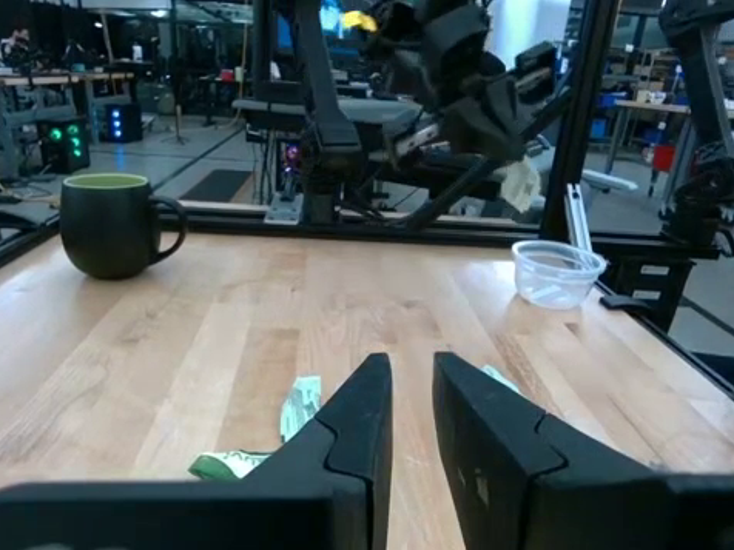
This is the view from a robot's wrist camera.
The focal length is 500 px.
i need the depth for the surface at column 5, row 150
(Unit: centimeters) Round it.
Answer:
Depth: 352 centimeters.
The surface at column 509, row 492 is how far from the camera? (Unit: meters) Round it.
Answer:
Somewhere near 0.06 meters.
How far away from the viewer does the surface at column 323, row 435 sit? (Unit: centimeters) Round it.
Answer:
7 centimeters.
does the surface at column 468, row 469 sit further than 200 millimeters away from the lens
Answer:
nope
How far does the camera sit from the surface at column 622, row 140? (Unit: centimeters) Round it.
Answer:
It's about 430 centimeters away.
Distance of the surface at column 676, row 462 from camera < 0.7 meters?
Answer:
yep
